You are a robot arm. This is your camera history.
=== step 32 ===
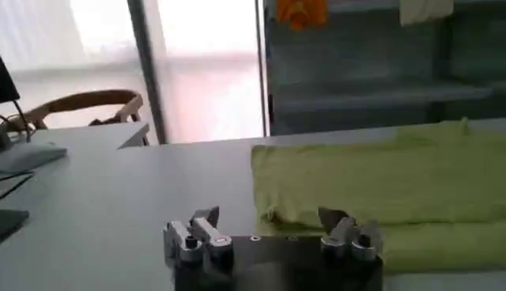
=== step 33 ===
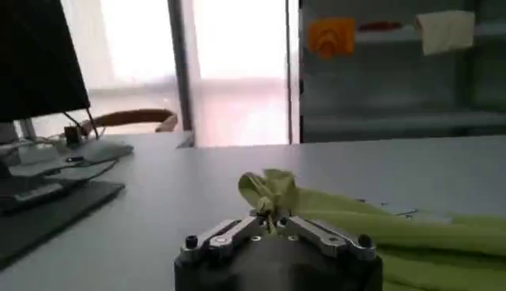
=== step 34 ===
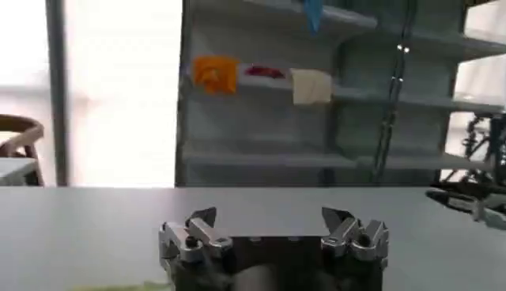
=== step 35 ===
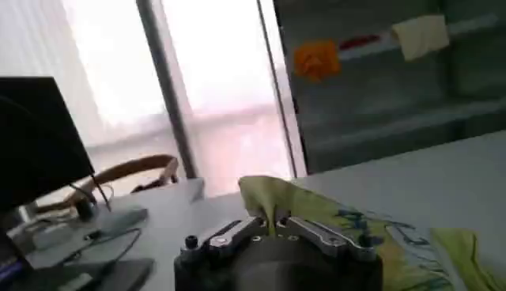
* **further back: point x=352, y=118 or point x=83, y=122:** point x=83, y=122
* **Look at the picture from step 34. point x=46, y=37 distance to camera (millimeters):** 1435
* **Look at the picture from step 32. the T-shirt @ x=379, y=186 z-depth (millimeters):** 347
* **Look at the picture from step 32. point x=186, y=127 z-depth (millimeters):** 1732
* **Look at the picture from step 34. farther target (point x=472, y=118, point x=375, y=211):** point x=472, y=118
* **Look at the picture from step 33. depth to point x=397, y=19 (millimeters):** 1370
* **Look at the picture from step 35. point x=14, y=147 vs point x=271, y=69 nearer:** point x=14, y=147
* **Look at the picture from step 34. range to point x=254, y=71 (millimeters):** 1257
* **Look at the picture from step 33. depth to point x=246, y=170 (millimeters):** 477
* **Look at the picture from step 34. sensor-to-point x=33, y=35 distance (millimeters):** 1425
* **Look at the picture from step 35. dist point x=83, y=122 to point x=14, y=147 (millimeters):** 1290
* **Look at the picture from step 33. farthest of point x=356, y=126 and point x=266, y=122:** point x=266, y=122
